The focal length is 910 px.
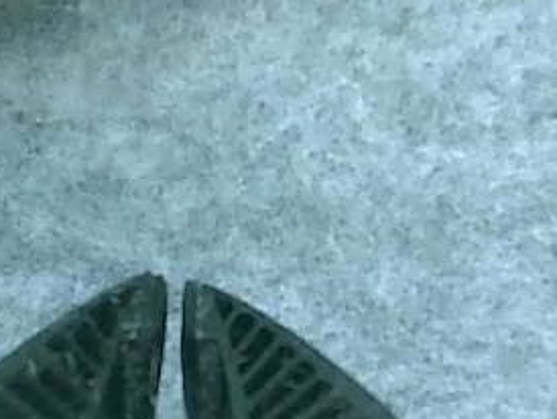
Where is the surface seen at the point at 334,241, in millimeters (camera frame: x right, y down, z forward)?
(8, 5, 138)

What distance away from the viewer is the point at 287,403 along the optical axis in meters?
0.104

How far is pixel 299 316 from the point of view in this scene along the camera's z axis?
0.451ft

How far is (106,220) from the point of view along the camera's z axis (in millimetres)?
138

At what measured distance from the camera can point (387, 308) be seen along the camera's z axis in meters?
0.137

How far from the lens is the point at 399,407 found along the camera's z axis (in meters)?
0.137

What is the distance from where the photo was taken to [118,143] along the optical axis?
0.139m

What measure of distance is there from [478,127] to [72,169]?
0.062 metres

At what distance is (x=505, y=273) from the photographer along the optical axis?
0.138m

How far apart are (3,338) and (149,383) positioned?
34 mm

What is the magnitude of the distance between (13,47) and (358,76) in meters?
0.054

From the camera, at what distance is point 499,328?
13.7cm

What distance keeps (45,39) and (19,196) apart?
25mm

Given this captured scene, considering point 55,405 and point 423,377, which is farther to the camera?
point 423,377

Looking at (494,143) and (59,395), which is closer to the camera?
(59,395)

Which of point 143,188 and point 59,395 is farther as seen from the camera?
point 143,188

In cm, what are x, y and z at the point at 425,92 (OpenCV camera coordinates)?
(2.2, -1.8, 13.9)

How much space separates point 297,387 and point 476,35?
64 millimetres

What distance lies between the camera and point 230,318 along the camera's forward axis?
119mm

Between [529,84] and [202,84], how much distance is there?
5.0cm

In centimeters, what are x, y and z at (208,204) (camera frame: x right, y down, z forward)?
(-1.1, -0.1, 13.8)
